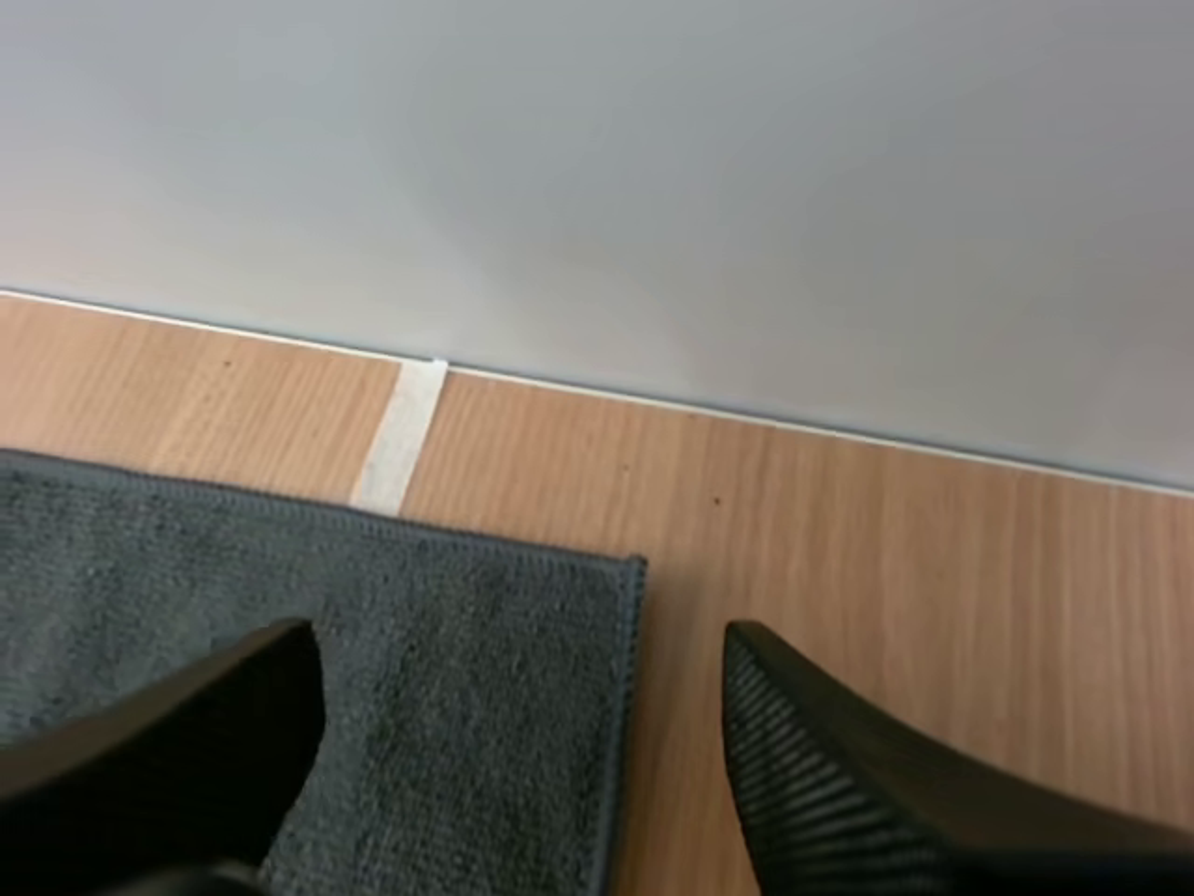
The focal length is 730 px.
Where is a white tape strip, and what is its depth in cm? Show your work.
Pixel: (403, 428)
Endpoints: (373, 510), (427, 363)
Size in the image = sqrt((427 - 373)**2 + (510 - 363)**2) = 157 px
Actual size ~ 3.6 cm
Depth = focal length * actual size / size in the image = 730 * 3.6 / 157 = 16.7 cm
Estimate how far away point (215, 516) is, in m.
0.161
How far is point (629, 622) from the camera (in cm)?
14.1
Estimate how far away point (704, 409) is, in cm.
15.5
